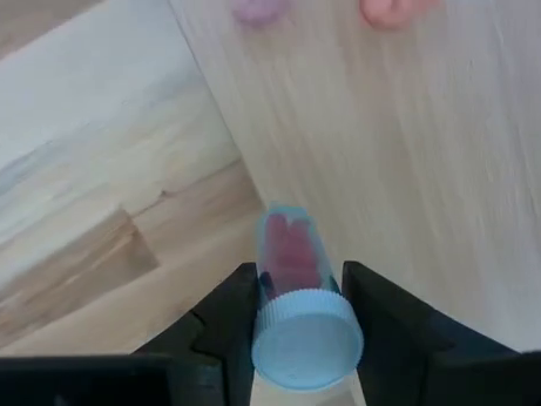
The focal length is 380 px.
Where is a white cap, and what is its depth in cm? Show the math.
Location: (308, 347)
Edge pixels: (254, 340), (363, 340)
Size in the image = 363 − 254 = 109 px
True size ≈ 2.4 cm
Depth = focal length × true size ÷ size in the image = 380 × 2.4 ÷ 109 = 8.4 cm
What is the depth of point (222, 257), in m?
0.22
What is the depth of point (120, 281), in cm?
21.8
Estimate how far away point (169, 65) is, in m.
0.19
